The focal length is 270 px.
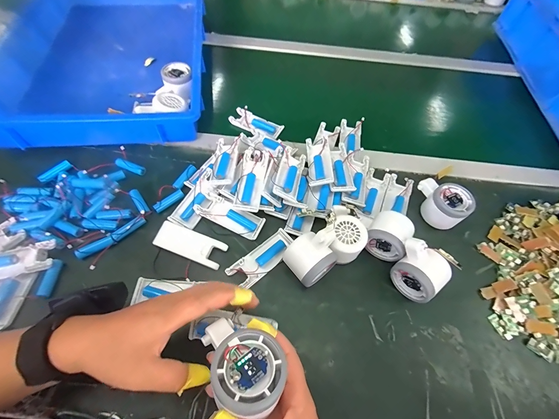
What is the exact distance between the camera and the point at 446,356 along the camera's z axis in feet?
1.124

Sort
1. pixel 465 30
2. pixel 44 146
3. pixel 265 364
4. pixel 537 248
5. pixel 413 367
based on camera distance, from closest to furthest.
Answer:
pixel 265 364 → pixel 413 367 → pixel 537 248 → pixel 44 146 → pixel 465 30

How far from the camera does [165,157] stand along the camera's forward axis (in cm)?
48.1

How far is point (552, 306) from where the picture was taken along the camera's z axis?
0.366 meters

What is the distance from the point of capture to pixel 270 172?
0.431 meters

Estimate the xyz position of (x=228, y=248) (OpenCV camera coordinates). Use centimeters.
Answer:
(-7.6, 5.9, 40.3)

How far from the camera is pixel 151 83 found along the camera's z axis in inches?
22.86

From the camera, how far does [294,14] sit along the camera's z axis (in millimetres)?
909

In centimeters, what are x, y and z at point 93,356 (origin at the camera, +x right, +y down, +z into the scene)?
(-15.0, 11.8, 21.4)

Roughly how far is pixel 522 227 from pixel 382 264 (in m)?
0.249

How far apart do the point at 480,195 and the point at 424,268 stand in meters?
0.231

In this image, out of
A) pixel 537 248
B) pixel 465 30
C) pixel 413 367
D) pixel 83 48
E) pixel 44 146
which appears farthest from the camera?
pixel 465 30

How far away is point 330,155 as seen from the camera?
46.0cm

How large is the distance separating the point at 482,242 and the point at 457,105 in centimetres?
51.6

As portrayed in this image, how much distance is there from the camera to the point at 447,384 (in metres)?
0.326

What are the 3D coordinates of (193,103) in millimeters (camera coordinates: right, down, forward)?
(-144, -177, 453)

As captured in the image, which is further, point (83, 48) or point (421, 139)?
point (421, 139)

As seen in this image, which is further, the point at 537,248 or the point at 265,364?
the point at 537,248

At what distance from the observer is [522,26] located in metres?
0.653

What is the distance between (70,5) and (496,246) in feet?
3.427

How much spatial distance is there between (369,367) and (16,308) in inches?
17.92

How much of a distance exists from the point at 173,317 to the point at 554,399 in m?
0.453

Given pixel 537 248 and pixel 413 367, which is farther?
pixel 537 248
